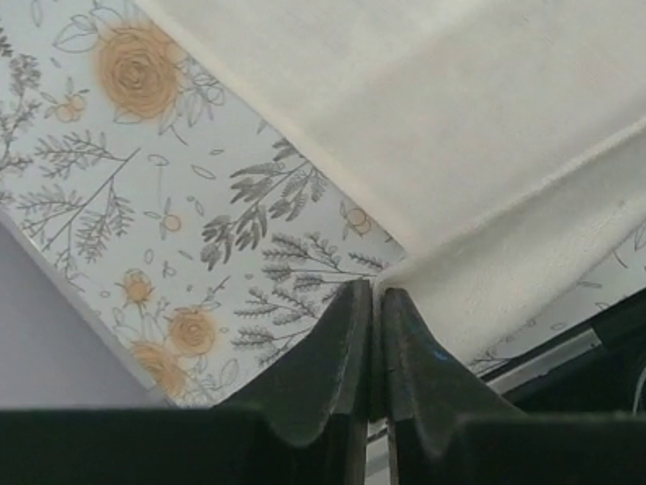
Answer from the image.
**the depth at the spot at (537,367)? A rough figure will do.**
32 cm

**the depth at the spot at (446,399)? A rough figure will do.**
8 cm

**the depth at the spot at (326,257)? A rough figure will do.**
33 cm

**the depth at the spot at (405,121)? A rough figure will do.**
29 cm

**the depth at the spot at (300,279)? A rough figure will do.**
33 cm

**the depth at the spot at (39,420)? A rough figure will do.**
4 cm

